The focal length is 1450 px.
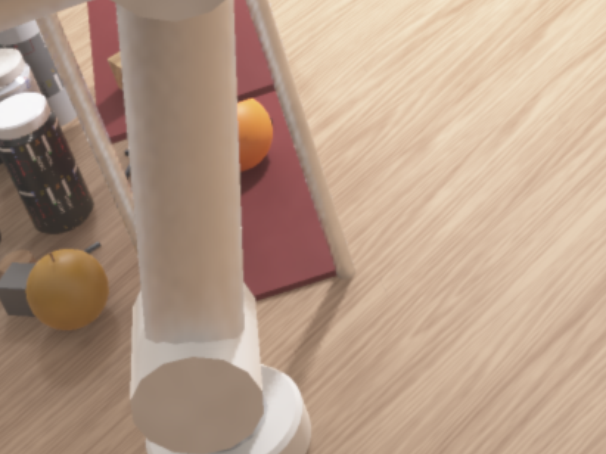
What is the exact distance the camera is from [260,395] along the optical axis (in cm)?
105.5

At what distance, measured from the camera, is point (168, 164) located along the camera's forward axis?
37.36 inches

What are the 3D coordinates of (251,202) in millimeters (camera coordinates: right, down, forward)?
(-50, -24, 1403)

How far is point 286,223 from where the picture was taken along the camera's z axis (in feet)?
4.469

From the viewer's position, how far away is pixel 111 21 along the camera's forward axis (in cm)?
133.3

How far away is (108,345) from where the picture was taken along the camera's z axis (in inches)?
51.27

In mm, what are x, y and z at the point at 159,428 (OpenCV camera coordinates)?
(-105, 148, 1067)

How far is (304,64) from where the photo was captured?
1592mm

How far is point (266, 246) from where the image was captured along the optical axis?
1342 mm

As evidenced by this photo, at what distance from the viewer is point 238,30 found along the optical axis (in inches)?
49.40

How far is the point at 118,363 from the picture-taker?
4.197ft
